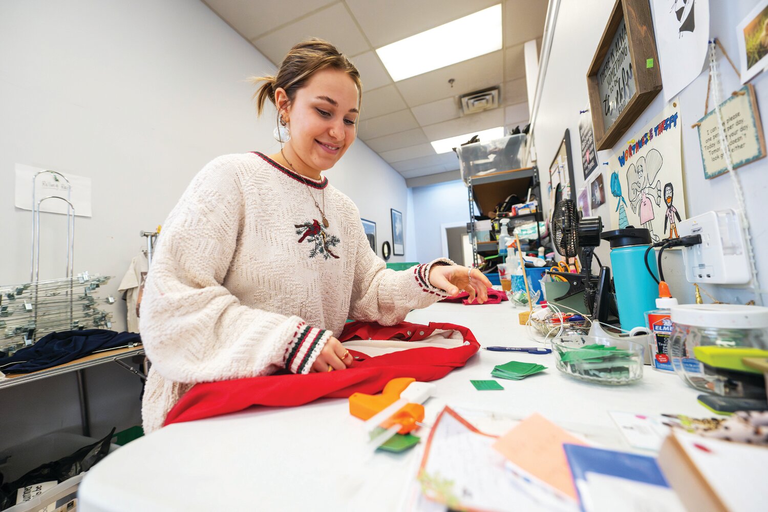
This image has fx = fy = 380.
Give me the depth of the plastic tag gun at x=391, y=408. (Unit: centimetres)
49.4
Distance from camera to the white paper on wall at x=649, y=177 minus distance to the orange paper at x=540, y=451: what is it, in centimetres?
49.0
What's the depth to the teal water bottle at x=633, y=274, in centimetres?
75.1
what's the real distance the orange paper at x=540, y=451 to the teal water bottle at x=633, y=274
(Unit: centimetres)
51.3
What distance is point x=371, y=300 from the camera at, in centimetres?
110.1
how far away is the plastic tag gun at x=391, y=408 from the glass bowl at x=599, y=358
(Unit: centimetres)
37.2
